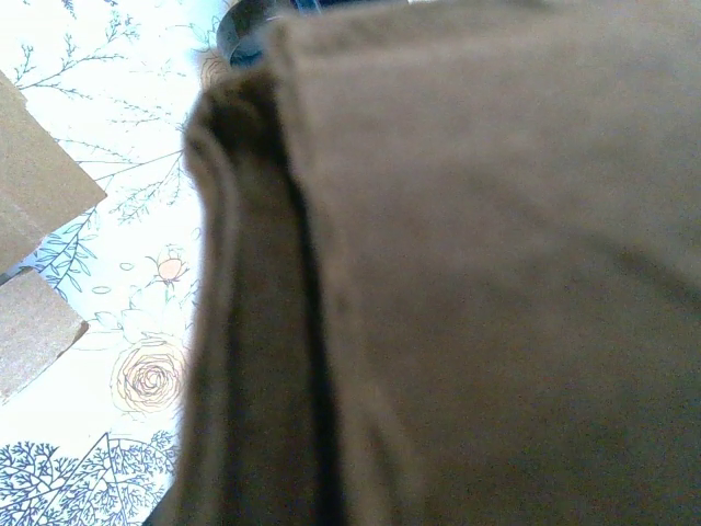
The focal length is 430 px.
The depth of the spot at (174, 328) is 8 inches.
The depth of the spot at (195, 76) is 10 inches.
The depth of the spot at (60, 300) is 7 inches.
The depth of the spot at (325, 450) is 3 inches.
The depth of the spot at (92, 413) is 7 inches.
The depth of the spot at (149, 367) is 8 inches.
